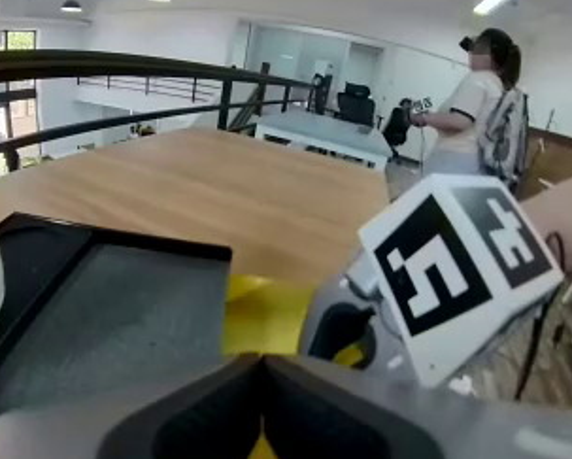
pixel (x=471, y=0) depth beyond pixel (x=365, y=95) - 2.4 feet.
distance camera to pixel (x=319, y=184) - 2.6 feet.
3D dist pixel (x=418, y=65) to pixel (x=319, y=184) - 18.1 feet.
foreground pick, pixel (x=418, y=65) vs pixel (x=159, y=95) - Pixel (x=418, y=65).
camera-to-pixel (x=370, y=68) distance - 16.9 feet.
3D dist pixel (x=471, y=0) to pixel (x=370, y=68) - 7.7 feet.
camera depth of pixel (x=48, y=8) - 13.8 feet.
